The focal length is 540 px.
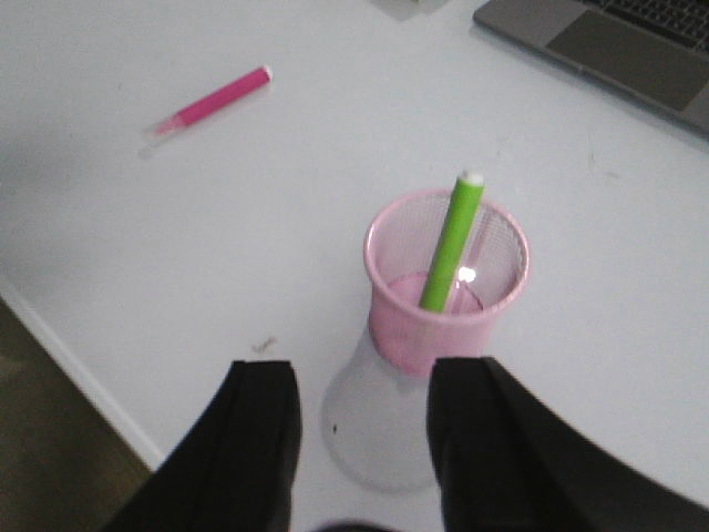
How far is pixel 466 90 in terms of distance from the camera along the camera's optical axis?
1.661 feet

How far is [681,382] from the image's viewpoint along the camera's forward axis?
1.169 ft

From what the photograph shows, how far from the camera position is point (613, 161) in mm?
456

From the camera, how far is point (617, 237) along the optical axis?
41.6 centimetres

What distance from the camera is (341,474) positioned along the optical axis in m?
0.330

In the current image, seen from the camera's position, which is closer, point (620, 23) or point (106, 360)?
point (106, 360)

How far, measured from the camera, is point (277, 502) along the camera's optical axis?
0.264 ft

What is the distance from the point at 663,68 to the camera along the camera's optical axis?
502 mm

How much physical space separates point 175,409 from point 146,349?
49 millimetres

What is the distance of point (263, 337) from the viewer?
0.379 metres

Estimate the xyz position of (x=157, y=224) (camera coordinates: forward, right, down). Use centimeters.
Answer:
(43.2, -15.2, -2.3)

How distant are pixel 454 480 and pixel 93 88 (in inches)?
21.18

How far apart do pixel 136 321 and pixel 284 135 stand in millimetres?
201

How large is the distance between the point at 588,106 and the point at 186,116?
35.6 cm

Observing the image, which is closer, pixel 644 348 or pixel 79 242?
pixel 644 348

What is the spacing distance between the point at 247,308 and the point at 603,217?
0.280m

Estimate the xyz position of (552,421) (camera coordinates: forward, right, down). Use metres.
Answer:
(0.088, 0.032, 0.027)

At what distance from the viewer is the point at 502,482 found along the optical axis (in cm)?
8.2

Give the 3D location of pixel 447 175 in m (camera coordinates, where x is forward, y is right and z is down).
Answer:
(0.452, 0.080, -0.064)

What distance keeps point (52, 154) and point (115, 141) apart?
2.09 inches

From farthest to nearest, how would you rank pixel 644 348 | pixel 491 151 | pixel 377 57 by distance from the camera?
pixel 377 57, pixel 491 151, pixel 644 348

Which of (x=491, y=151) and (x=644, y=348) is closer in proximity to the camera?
(x=644, y=348)

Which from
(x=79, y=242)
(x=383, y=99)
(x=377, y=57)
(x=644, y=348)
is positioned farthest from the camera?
(x=377, y=57)
